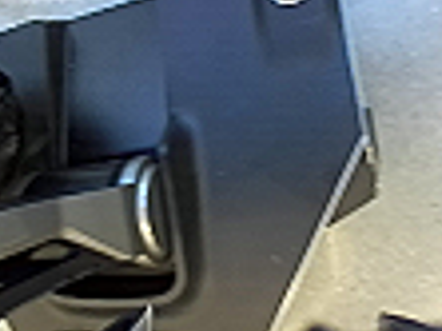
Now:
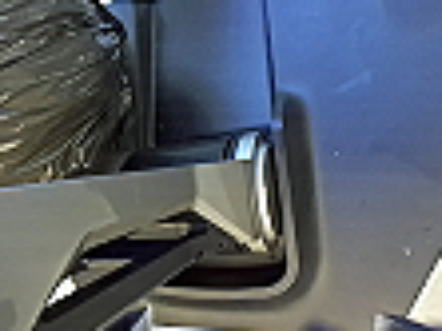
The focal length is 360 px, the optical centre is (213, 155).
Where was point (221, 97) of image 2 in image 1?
[130, 114]
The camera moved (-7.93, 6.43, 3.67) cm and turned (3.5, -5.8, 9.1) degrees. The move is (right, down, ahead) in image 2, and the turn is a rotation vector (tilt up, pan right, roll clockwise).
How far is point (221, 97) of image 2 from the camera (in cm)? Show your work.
Same point in image 1: (130, 114)
Lens distortion: small
Corrected for the turn = (130, 114) rotated by (-3.5, 5.8, -9.1) degrees = (164, 147)
Parallax in x = 164 − 221 = -57 px
Pixels from centre = 164 − 213 = -49 px
Depth = (focal length × move right − pixels from centre × move ahead) ÷ parallax = (360 × (-7.93) − (-49) × 3.67) ÷ (-57) = (-2854.8 − (-179.83)) ÷ (-57) = -2674.97 ÷ (-57) = 46.9 cm
